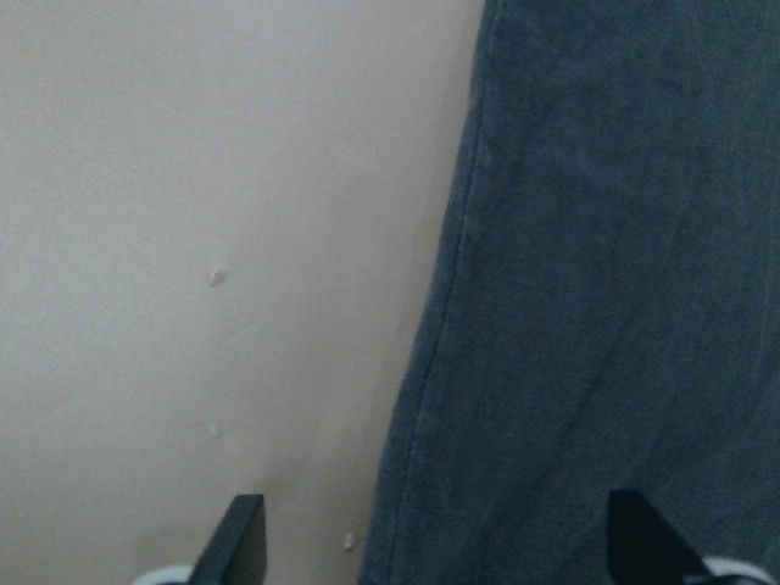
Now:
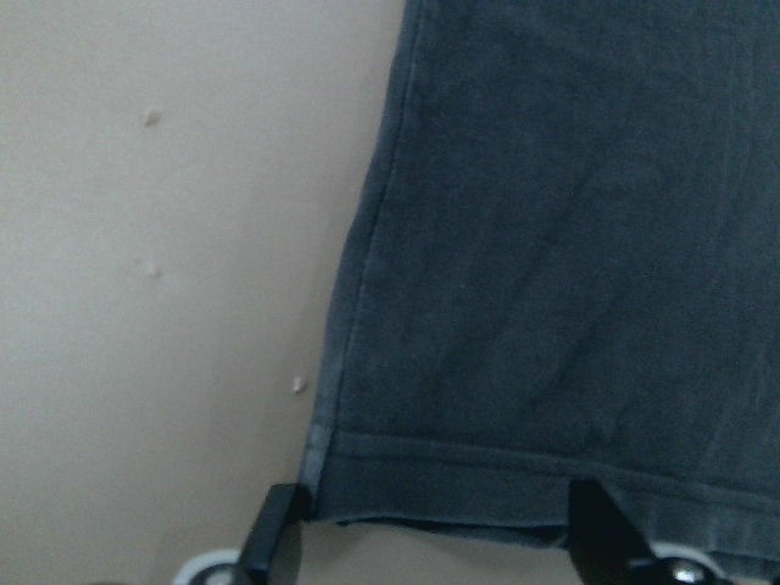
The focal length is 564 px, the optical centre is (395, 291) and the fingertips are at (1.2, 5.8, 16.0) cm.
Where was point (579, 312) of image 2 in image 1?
[624, 456]
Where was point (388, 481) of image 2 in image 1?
out of view
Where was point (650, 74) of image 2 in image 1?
[693, 207]
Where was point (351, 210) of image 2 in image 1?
[404, 362]
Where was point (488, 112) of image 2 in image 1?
[536, 256]
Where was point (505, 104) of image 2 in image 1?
[553, 247]
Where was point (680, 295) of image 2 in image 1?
[722, 432]
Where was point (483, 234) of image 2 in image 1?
[530, 380]
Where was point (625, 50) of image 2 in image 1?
[669, 184]
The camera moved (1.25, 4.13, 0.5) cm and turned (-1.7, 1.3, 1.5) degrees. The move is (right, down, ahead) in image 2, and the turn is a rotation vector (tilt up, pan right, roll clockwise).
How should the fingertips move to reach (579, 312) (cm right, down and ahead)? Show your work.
Same point in image 1: (624, 456)
Lens distortion: small
With the camera's turn undone = (624, 456) rotated by (1.7, -1.3, -1.5) degrees = (611, 431)
Shift in y = 431 - 312 = 119 px
Pixels from centre = 431 - 291 = 140 px
Depth = (focal length * move down - pixels from centre * move ahead) / shift = (564 * 4.13 - 140 * 0.5) / 119 = (2329.32 - 70) / 119 = 2259.32 / 119 = 19.0 cm
Right of the camera = (x - centre x) * depth / focal length = (579 - 395) * 19.0 / 564 = 6.2 cm
Down from the camera = (y - centre y) * depth / focal length = (312 - 291) * 19.0 / 564 = 0.7 cm
From the fingertips = (right, down, depth) - fingertips = (6.2, 0.7, 19.0) - (1.2, 5.8, 16.0) = (5.0, -5.1, 3.0) cm
Would closing now pinch that exact spot? no
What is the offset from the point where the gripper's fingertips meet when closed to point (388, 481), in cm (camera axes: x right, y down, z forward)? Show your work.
Same point in image 1: out of view, so can't triangulate
Estimated depth ~ 16.0 cm
Right of the camera = (x - centre x) * depth / focal length = (388 - 395) * 16.0 / 564 = -0.2 cm
Down from the camera = (y - centre y) * depth / focal length = (481 - 291) * 16.0 / 564 = 5.4 cm
From the fingertips = (right, down, depth) - fingertips = (-0.2, 5.4, 16.0) - (1.2, 5.8, 16.0) = (-1.4, -0.4, 0.0) cm
Would closing now pinch that exact spot? yes
